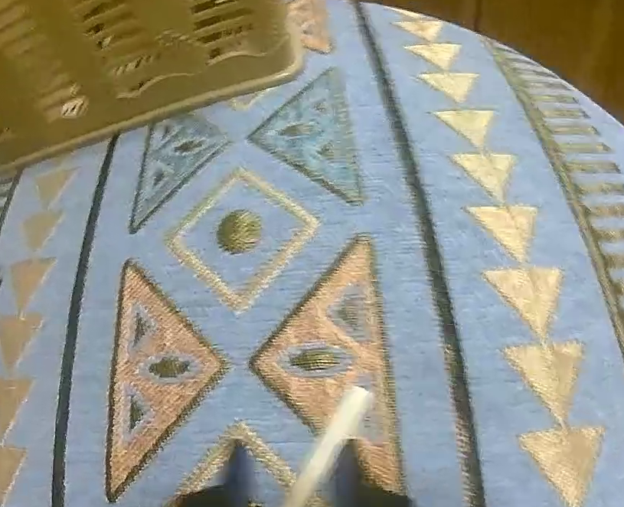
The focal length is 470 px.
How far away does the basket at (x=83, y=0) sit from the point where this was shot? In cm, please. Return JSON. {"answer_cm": 15.9}
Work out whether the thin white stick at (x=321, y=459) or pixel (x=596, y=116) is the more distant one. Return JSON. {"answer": "pixel (x=596, y=116)"}
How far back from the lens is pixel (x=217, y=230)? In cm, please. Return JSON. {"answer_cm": 17.5}
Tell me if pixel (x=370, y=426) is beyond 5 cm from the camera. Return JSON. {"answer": true}
